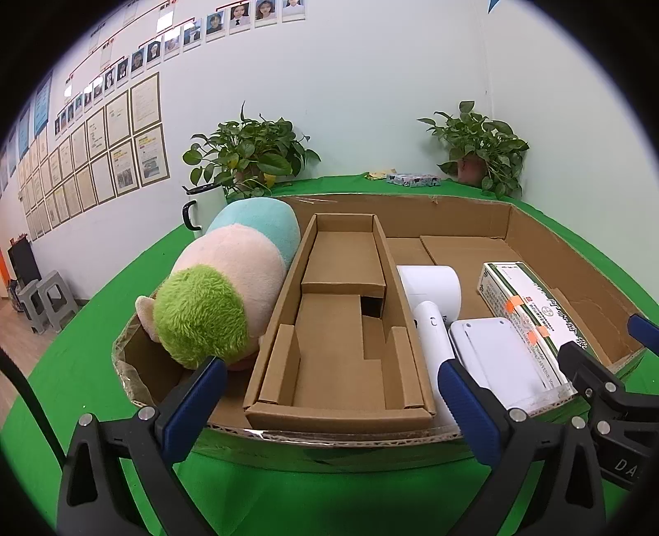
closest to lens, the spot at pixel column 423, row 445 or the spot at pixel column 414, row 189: spot at pixel column 423, row 445
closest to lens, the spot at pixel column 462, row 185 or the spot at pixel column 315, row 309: spot at pixel column 315, row 309
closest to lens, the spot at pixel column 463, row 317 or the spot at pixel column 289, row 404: spot at pixel column 289, row 404
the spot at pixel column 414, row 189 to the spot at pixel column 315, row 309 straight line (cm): 77.0
